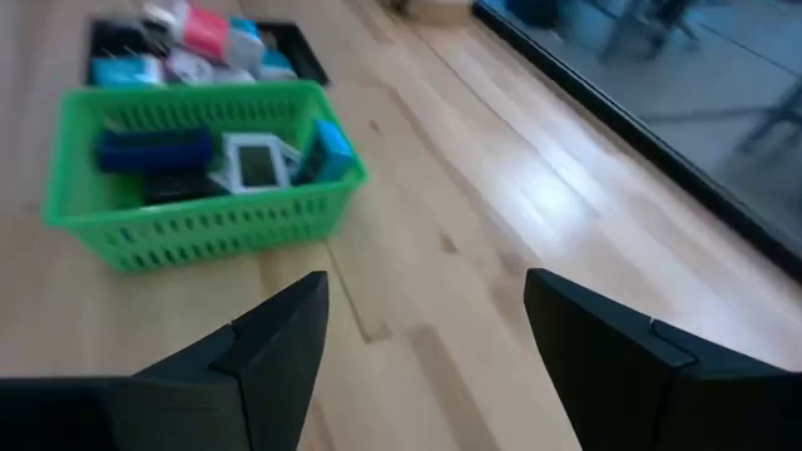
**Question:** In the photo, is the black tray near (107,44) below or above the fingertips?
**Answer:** above

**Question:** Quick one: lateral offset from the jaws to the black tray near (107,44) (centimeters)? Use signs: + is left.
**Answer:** 21.6

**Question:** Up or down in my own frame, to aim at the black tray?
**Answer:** up

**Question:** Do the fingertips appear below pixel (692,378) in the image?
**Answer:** no

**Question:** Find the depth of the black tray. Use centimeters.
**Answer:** 28.5

